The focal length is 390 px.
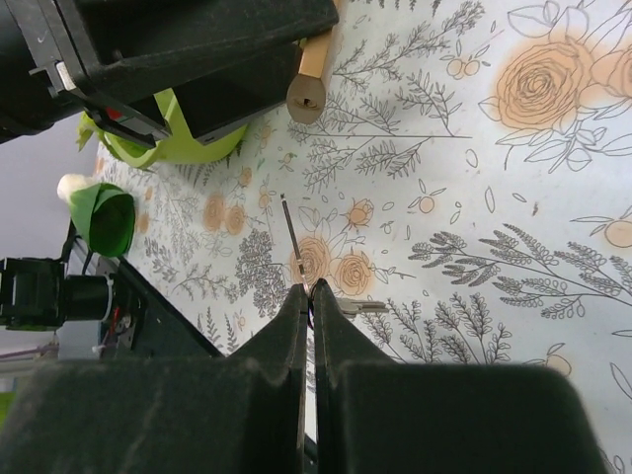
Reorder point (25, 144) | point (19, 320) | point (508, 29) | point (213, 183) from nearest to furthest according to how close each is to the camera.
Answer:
point (508, 29)
point (213, 183)
point (19, 320)
point (25, 144)

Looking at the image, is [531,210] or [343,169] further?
[343,169]

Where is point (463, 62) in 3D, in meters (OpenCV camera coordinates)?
(0.080, -0.097, 0.208)

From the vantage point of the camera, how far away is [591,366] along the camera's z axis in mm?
154

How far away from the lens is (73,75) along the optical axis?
111mm

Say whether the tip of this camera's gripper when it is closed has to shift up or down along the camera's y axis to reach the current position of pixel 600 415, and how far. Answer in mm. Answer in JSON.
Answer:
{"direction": "down", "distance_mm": 49}

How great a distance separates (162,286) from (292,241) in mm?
230

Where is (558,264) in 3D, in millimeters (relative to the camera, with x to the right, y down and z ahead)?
(105, 10, 166)

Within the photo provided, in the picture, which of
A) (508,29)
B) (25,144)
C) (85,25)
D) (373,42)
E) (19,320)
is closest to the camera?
(85,25)

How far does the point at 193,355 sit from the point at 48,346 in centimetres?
57.3

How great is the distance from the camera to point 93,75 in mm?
111

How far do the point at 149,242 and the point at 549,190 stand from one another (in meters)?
0.44

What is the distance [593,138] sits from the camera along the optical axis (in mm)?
162

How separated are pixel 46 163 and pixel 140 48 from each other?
28.54 inches

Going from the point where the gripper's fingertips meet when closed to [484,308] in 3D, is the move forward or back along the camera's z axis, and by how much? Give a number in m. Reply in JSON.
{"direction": "forward", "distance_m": 0.038}

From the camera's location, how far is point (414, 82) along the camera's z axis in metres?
0.23

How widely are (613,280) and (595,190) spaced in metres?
0.04

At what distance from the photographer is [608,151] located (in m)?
0.16

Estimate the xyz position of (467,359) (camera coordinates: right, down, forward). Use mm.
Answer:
(74, 58, 189)

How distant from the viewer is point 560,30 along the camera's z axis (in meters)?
0.18

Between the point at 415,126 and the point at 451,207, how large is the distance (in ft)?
0.18

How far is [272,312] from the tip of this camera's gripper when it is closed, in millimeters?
158

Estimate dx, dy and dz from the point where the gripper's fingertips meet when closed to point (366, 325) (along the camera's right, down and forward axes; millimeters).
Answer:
(32, 32, 86)

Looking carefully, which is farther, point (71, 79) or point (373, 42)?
point (373, 42)

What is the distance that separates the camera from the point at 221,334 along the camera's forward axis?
34.7cm

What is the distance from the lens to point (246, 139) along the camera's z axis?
353mm
